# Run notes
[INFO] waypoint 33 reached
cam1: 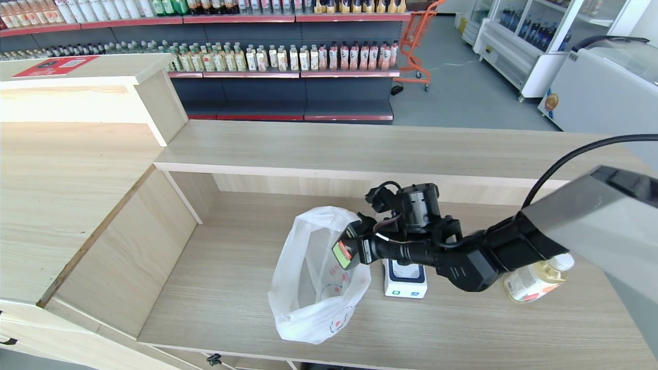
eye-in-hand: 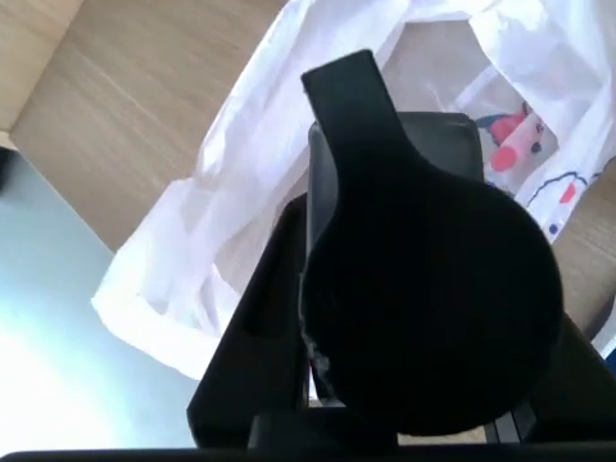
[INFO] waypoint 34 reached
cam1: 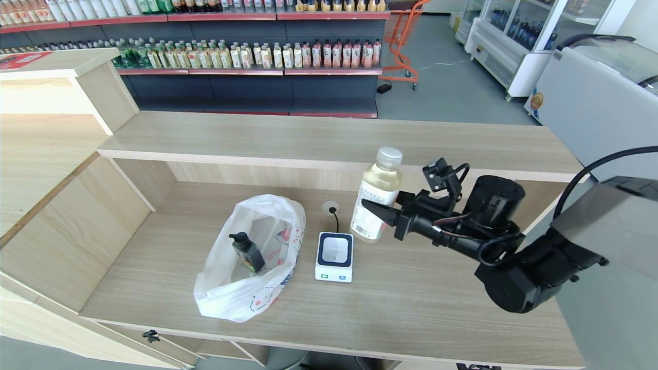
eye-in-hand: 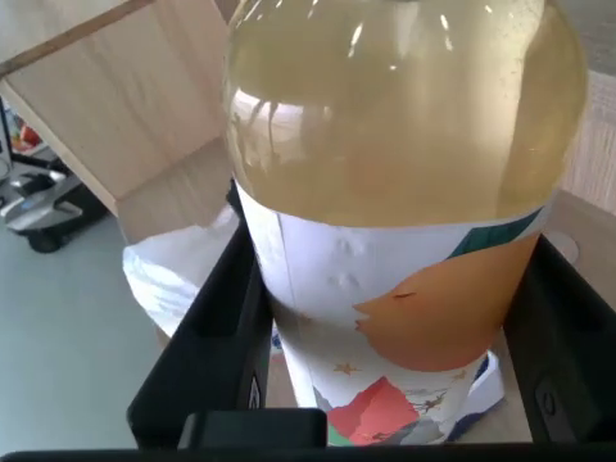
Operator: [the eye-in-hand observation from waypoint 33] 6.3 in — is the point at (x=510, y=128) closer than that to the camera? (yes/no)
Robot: no
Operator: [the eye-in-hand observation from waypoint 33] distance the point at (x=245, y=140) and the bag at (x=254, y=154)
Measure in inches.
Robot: 0.4
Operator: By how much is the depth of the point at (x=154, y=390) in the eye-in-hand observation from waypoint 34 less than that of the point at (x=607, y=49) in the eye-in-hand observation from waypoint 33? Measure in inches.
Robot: 3.8
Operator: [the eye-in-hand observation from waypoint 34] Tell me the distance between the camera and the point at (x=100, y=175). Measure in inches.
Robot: 28.9
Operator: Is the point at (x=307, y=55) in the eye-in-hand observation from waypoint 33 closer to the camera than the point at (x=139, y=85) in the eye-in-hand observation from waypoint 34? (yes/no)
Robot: yes
